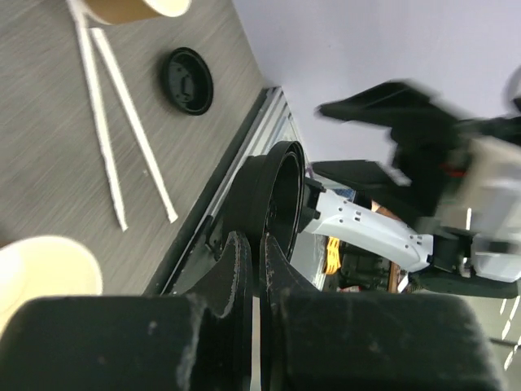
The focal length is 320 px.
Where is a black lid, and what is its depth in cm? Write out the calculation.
Position in the image: (187, 81)
Edge pixels: (176, 50), (198, 114)
Size in pixels = sqrt((198 - 176)^2 + (114 - 50)^2) = 68 px
Actual size: about 8.7 cm
Distance = focal length * actual size / size in pixels = 320 * 8.7 / 68 = 40.9 cm
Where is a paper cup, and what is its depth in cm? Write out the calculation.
Position in the image: (106, 11)
Edge pixels: (85, 12), (186, 12)
Size in pixels = 186 - 85 = 101 px
Actual size: about 10.3 cm
Distance = focal length * actual size / size in pixels = 320 * 10.3 / 101 = 32.6 cm
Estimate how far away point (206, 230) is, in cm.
50.2
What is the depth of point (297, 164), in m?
0.21
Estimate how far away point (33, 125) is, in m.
0.28
